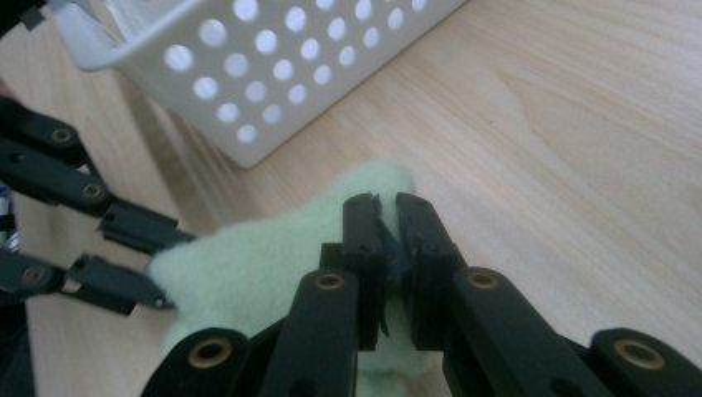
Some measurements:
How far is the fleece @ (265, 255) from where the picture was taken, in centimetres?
Close to 12.6 cm.
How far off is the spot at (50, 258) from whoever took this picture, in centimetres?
20.4 cm.
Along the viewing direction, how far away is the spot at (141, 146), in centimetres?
Around 22.5 cm.
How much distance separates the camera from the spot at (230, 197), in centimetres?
Close to 18.4 cm.
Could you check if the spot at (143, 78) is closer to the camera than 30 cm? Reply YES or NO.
YES
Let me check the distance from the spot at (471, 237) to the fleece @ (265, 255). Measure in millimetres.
Close to 77 mm.
